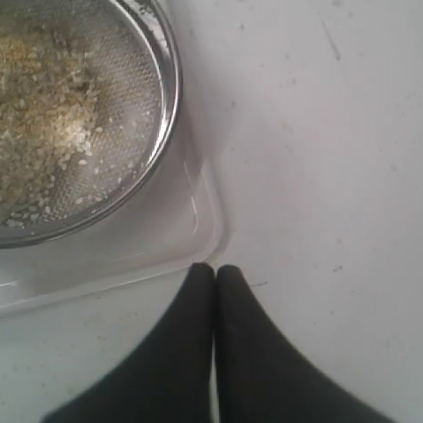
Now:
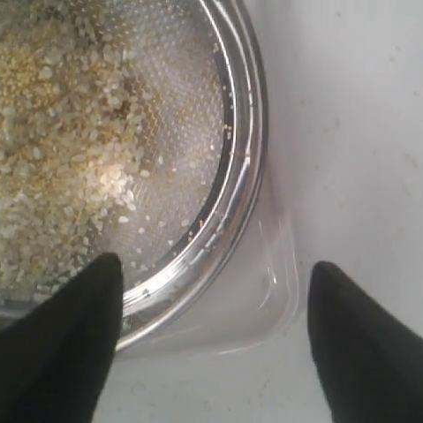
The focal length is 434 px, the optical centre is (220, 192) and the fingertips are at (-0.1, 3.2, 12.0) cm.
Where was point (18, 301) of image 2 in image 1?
out of view
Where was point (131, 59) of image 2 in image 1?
[90, 57]
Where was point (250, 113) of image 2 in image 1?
[173, 92]
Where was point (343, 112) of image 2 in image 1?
[237, 97]
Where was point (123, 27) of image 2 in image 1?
[85, 40]
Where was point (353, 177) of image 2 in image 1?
[249, 140]
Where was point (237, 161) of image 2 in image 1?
[166, 122]
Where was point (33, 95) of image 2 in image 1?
[23, 65]
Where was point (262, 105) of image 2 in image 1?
[179, 80]
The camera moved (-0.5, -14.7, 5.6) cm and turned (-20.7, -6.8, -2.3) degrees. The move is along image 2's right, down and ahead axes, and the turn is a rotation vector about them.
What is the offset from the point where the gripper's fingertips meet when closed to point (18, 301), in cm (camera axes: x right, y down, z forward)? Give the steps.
Same point in image 1: out of view, so can't triangulate
Estimated depth ≈ 22.8 cm
Right of the camera ≈ -10.5 cm
Down from the camera ≈ 5.6 cm
From the fingertips = (right, down, depth) − fingertips = (-10.5, 5.6, 22.8) − (-0.1, 3.2, 12.0) = (-10.4, 2.4, 10.8) cm
Would closing now pinch that exact spot? no
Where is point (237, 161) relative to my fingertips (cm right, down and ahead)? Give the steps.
Same point in image 1: (166, 122)
Lens distortion: small
Without the rotation = (166, 122) rotated by (20.7, 6.8, 2.3) degrees = (221, -57)
Parallax in y = -57 − 161 = -218 px
Pixels from centre = -57 − 192 = -249 px
Depth = (focal length × move down − pixels from centre × move ahead) ÷ parallax = (434 × (-14.7) − (-249) × 5.6) ÷ (-218) = (-6379.8 − (-1394.4)) ÷ (-218) = -4985.4 ÷ (-218) = 22.9 cm
Right of the camera = (x − centre x) × depth ÷ focal length = (237 − 220) × 22.9 ÷ 434 = 0.9 cm
Down from the camera = (y − centre y) × depth ÷ focal length = (161 − 192) × 22.9 ÷ 434 = -1.6 cm
From the fingertips = (right, down, depth) − fingertips = (0.9, -1.6, 22.9) − (-0.1, 3.2, 12.0) = (1.0, -4.8, 10.9) cm
Would closing now pinch that exact spot? no
